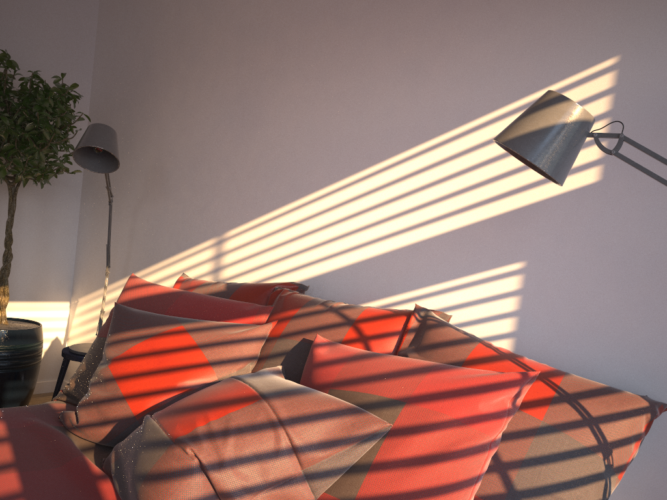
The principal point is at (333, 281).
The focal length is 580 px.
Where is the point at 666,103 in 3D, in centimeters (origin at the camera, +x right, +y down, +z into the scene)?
(95, -51, 164)

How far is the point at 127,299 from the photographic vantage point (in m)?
2.34

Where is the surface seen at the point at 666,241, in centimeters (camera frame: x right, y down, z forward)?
(94, -11, 163)

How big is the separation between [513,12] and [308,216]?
1.11m

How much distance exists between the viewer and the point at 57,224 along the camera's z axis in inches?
148

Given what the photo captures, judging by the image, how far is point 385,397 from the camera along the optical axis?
1.47 m

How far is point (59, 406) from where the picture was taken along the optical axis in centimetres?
202

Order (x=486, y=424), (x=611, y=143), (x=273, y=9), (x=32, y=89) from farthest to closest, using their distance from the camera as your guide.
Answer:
1. (x=32, y=89)
2. (x=273, y=9)
3. (x=611, y=143)
4. (x=486, y=424)

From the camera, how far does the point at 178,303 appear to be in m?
2.24

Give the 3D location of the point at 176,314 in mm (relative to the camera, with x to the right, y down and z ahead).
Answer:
(-599, 124, 2204)

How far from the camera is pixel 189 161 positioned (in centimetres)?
310

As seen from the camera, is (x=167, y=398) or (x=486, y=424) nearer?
(x=486, y=424)

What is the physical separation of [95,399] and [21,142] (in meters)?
1.84

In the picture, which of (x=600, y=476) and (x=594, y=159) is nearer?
(x=600, y=476)

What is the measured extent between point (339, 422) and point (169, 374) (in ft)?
2.37

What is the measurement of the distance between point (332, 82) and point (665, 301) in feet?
5.08

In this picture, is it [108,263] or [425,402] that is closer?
[425,402]

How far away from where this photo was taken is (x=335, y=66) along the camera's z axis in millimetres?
2450

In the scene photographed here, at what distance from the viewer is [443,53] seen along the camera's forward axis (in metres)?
2.12

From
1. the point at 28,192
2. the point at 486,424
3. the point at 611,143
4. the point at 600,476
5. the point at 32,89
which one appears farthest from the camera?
the point at 28,192

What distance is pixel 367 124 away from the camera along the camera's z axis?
2331 mm

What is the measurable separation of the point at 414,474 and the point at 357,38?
1802 millimetres

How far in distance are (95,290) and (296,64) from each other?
79.9 inches
